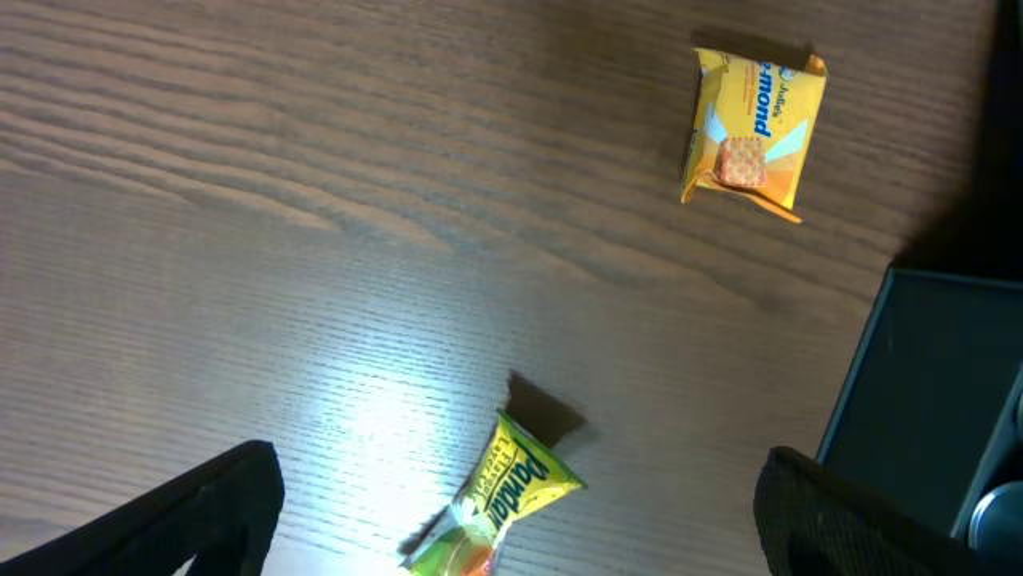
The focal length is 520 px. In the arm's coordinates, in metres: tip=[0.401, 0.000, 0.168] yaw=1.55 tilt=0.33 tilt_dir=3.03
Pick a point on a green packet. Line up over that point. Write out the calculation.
Green packet: pixel (523, 479)
Spot straight below the gripper: (502, 311)
Error right in the picture ≈ 0.011 m
Error up in the picture ≈ -0.075 m
Picture right, in the arm's axes = (cos(yaw), sin(yaw)) = (cos(1.55), sin(1.55)) = (0.021, 1.000)
Picture up, in the arm's axes = (-sin(yaw), cos(yaw)) = (-1.000, 0.021)
Move = error right × picture right + error up × picture up = 0.011 × (0.021, 1.000) + (-0.075) × (-1.000, 0.021) = (0.075, 0.009) m
Target = tip + move = (0.401, 0.000) + (0.075, 0.009) = (0.476, 0.009) m
Length of the move = √(0.075² + 0.009²) = 0.076 m
Lined up before the move (within 0.02 m)? 0.076 ≥ 0.02, so no
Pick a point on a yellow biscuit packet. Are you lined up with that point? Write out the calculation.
Yellow biscuit packet: pixel (761, 96)
Spot straight below the gripper: (502, 311)
Error right in the picture ≈ 0.114 m
Error up in the picture ≈ 0.103 m
Picture right, in the arm's axes = (cos(yaw), sin(yaw)) = (cos(1.55), sin(1.55)) = (0.021, 1.000)
Picture up, in the arm's axes = (-sin(yaw), cos(yaw)) = (-1.000, 0.021)
Move = error right × picture right + error up × picture up = 0.114 × (0.021, 1.000) + 0.103 × (-1.000, 0.021) = (-0.101, 0.116) m
Target = tip + move = (0.401, 0.000) + (-0.101, 0.116) = (0.300, 0.116) m
Length of the move = √((-0.101)² + 0.116²) = 0.154 m
Lined up (within 0.02 m)? 0.154 ≥ 0.02, so no
